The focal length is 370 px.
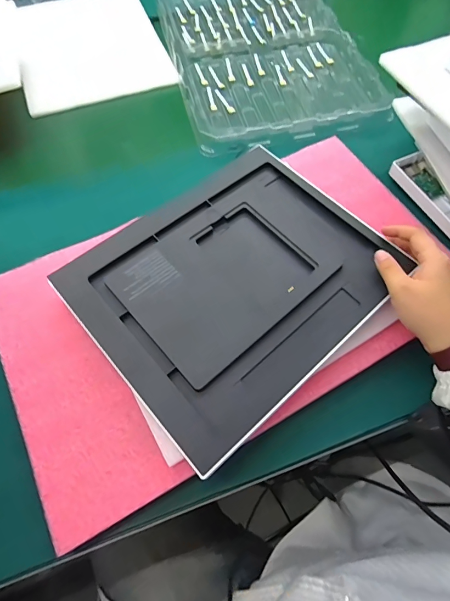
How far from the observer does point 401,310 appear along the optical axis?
34.7 cm

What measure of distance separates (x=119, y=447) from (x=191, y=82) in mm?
536

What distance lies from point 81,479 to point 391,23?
109.9cm

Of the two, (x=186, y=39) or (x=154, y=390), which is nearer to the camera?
(x=154, y=390)

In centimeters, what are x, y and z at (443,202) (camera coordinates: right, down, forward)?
(28.4, -12.6, 46.7)

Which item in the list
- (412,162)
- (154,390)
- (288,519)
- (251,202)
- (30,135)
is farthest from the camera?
(288,519)

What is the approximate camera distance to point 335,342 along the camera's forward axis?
1.214 feet

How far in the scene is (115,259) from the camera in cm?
39.7

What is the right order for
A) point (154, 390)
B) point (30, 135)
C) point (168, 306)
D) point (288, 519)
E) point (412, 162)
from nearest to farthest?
point (154, 390) < point (168, 306) < point (412, 162) < point (30, 135) < point (288, 519)

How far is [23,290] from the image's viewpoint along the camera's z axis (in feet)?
1.404

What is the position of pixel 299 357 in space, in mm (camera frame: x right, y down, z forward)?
(75, 57, 369)

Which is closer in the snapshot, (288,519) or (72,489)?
(72,489)

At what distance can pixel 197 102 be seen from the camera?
1.828ft

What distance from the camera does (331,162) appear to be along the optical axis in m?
0.500

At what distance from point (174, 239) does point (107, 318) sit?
11.1cm

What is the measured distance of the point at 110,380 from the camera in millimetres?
379

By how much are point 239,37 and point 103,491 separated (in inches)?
29.33

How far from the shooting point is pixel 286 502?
874 millimetres

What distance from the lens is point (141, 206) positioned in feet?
2.400

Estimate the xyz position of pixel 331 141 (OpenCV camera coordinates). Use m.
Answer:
(0.150, -0.223, 0.514)

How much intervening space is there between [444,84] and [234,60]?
0.386 meters

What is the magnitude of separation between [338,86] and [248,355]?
50.6cm
